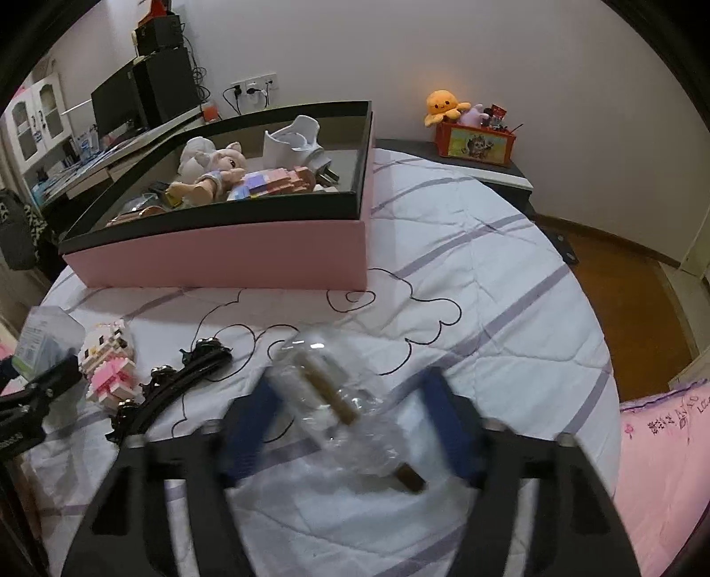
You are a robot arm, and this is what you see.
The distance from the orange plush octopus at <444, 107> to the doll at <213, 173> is one hundred three centimetres.
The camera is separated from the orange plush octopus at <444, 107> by eighty-one centimetres.
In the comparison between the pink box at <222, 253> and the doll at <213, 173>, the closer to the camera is the pink box.
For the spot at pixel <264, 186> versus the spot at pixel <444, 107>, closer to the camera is the spot at pixel <264, 186>.
